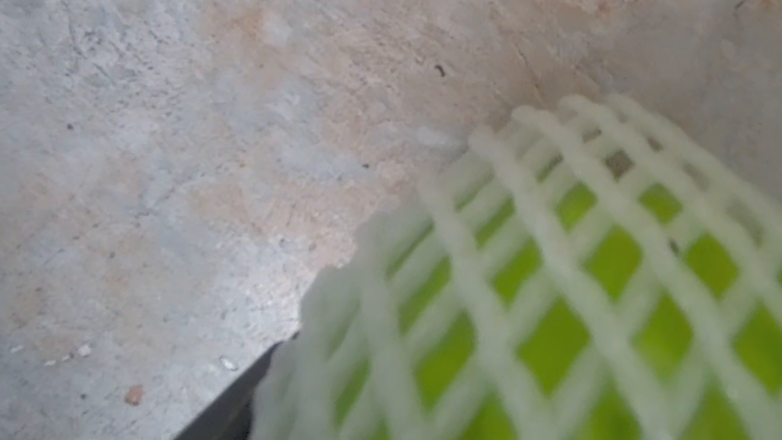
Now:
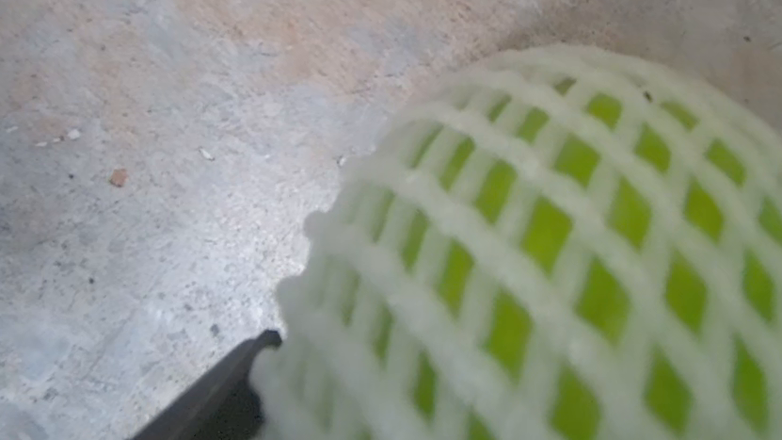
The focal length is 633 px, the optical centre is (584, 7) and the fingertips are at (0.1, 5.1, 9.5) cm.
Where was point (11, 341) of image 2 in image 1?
out of view
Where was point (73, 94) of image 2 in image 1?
[82, 307]
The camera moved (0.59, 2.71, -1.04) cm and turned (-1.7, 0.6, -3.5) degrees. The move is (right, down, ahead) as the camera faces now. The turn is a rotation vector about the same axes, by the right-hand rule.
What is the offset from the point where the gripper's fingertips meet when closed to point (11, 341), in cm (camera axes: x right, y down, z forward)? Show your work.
Match in image 1: out of view, so can't triangulate
Depth ≈ 13.3 cm
Right of the camera ≈ -12.1 cm
Down from the camera ≈ 6.5 cm
Offset = (right, down, depth) − fingertips = (-12.1, 6.5, 13.3) − (0.1, 5.1, 9.5) = (-12.2, 1.4, 3.8) cm
Between the fingers? no
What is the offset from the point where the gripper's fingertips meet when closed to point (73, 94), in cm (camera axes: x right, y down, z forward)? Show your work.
Match in image 1: (82, 307)
Lens distortion: small
Without the rotation = (82, 307) rotated by (1.7, -0.6, 3.5) degrees = (61, 256)
Disparity in y = 256 − 94 = 162 px
Pixels from centre = 256 − 7 = 249 px
Depth = (focal length × move down − pixels from centre × move ahead) / disparity = (633 × 2.71 − 249 × (-1.04)) / 162 = (1715.43 − (-258.96)) / 162 = 1974.39 / 162 = 12.2 cm
Right of the camera ≈ -9.8 cm
Down from the camera ≈ 1.5 cm
Offset = (right, down, depth) − fingertips = (-9.8, 1.5, 12.2) − (0.1, 5.1, 9.5) = (-9.9, -3.6, 2.7) cm
Between the fingers? no
